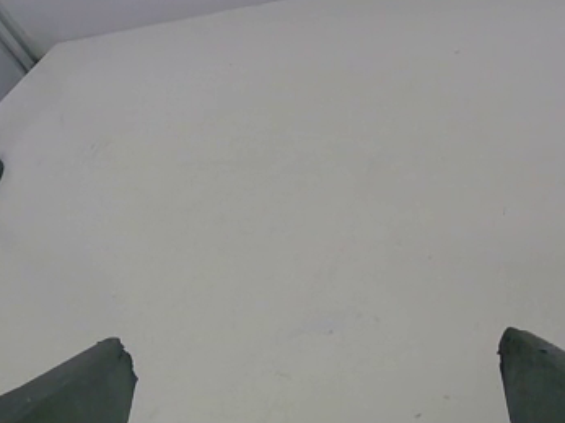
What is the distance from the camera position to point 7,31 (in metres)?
0.920

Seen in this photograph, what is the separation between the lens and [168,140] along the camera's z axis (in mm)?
598

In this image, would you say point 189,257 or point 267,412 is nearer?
point 267,412

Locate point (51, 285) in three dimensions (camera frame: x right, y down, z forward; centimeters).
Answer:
(-18.2, 5.9, 51.0)

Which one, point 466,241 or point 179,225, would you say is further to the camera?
point 179,225

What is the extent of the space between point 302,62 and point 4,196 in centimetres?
32.7

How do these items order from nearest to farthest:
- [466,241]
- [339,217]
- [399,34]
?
[466,241], [339,217], [399,34]

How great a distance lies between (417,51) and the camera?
1.753ft

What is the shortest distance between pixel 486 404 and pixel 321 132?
0.274 m

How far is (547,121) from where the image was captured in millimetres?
411

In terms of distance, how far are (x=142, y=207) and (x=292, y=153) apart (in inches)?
5.30

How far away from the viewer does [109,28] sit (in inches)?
33.90

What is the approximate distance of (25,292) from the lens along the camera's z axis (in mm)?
520

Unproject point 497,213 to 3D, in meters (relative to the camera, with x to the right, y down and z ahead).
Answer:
(0.128, 0.002, 0.372)

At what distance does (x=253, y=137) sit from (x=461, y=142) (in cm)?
18.5

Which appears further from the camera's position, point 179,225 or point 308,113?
point 308,113

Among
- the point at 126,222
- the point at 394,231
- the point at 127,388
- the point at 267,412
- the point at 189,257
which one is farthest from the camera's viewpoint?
the point at 126,222

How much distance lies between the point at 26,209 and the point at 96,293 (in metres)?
0.185

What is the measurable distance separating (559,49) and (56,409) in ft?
1.479

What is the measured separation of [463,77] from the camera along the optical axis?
1.583ft

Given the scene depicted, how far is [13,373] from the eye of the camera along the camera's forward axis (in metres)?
0.450

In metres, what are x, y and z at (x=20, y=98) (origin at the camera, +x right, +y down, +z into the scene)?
(-0.330, -0.141, 0.839)

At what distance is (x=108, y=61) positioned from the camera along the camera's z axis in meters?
0.805
